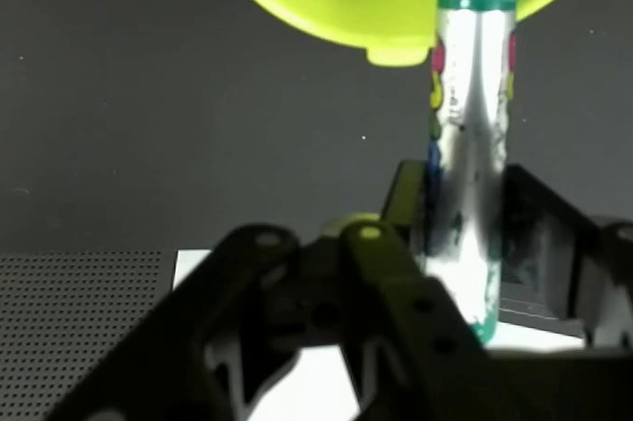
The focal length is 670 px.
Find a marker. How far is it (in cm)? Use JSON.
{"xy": [451, 203], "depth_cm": 14.9}
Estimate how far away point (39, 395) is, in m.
0.769
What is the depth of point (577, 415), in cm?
8.5
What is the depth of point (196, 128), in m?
0.345
